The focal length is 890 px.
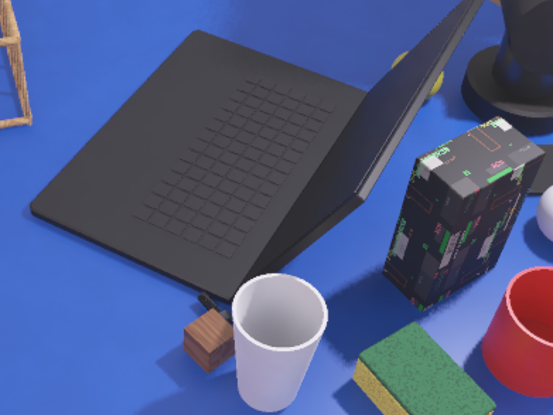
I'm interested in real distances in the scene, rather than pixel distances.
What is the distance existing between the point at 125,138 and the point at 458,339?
40.8 centimetres

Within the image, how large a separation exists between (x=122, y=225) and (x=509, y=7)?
47.1cm

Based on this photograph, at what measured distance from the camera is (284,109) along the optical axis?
1019 mm

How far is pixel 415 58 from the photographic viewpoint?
0.916 m

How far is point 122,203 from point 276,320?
231 millimetres

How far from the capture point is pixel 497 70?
104.5 centimetres

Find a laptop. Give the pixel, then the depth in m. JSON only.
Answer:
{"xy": [241, 157], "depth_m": 0.961}

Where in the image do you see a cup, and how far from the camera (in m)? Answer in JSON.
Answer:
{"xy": [280, 325], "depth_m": 0.766}

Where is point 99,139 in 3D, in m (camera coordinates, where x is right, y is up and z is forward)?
(-0.191, 0.073, 0.960)

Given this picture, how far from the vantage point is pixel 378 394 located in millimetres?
769

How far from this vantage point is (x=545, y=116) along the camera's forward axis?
1.022 metres

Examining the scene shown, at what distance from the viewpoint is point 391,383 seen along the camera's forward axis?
29.67 inches

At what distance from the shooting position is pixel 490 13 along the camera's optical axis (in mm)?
1206

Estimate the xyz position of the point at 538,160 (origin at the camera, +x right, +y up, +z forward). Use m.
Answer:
(0.226, 0.040, 0.790)

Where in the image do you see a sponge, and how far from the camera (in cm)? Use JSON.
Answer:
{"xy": [423, 391], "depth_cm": 75.1}

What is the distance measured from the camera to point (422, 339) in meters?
0.788
